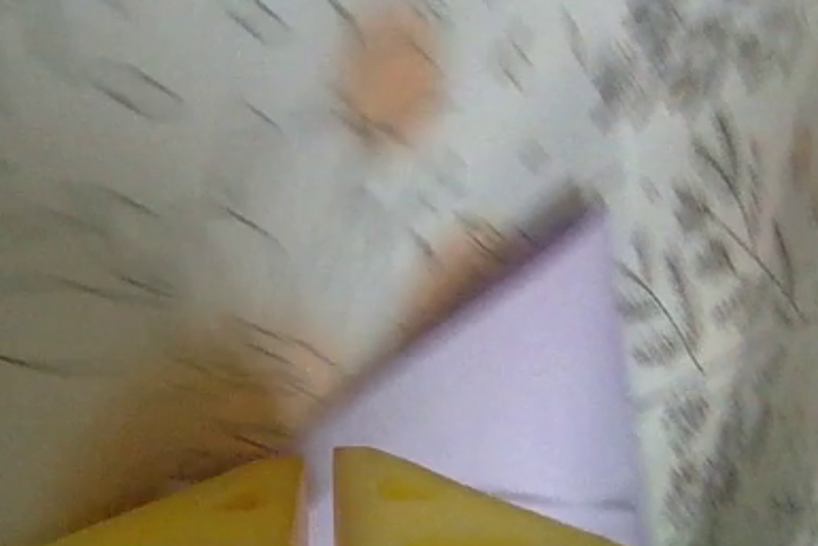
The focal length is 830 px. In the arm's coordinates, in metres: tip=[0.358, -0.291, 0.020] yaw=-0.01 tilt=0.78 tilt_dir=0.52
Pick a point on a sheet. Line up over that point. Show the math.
Sheet: at (530, 379)
Going straight down, the gripper lands at: (296, 480)
Error right in the image ~ 0.044 m
Error up in the image ~ 0.002 m
Image right, in the arm's axes = (cos(yaw), sin(yaw)) = (cos(-0.01), sin(-0.01)) = (1.000, -0.010)
Image up, in the arm's axes = (-sin(yaw), cos(yaw)) = (0.010, 1.000)
Move = error right * image right + error up * image up = 0.044 * (1.000, -0.010) + 0.002 * (0.010, 1.000) = (0.044, 0.002) m
New position = tip + move = (0.358, -0.291) + (0.044, 0.002) = (0.402, -0.289) m
Length of the move = sqrt(0.044**2 + 0.002**2) = 0.044 m
Lined up to begin with (within 0.02 m)? 0.044 >= 0.02, so no
